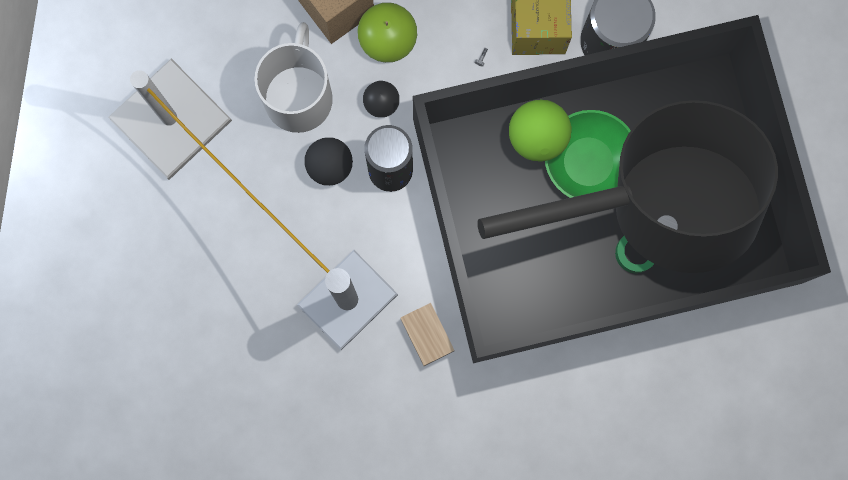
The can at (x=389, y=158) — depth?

1.55 m

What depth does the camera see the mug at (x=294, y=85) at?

1.69 m

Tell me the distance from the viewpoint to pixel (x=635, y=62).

1.63 m

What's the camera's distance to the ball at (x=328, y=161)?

1.63 m

